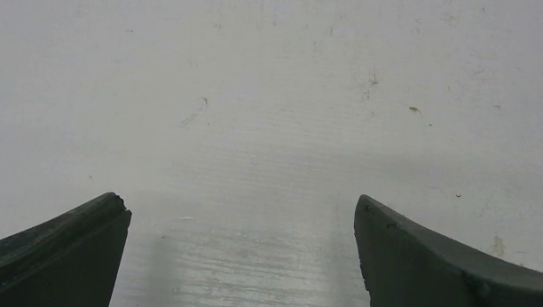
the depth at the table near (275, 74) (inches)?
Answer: 8.8 inches
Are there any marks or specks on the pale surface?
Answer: Yes, several small dark marks and specks are scattered on it.
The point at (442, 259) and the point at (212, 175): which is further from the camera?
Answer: The point at (212, 175)
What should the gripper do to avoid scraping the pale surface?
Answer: It should approach slowly and stop before its fingertips press into the surface.
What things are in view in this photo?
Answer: Two dark gripper fingers and a pale, scuffed flat surface are in view.
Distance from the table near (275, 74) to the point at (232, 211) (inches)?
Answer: 3.4 inches
